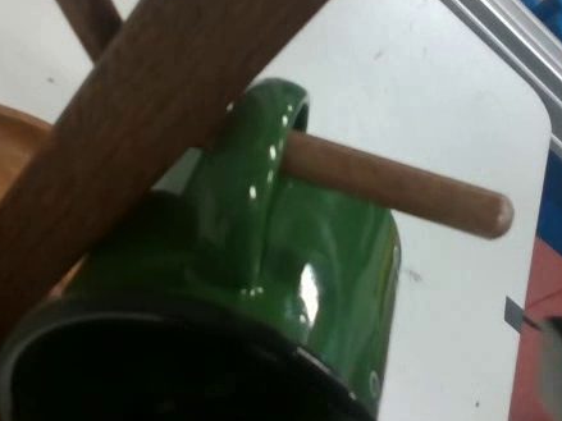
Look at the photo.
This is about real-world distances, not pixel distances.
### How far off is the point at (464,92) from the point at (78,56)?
That's roughly 26.8 centimeters.

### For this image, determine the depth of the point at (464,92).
Roughly 50.3 centimeters from the viewpoint.

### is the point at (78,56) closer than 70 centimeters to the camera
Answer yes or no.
Yes.

